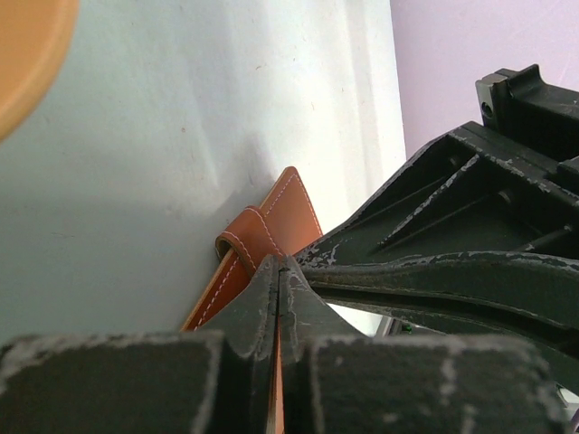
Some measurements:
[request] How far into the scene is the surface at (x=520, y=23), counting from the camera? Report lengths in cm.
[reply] About 55.9 centimetres from the camera.
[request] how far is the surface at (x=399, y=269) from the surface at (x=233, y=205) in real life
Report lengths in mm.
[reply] ~73 millimetres
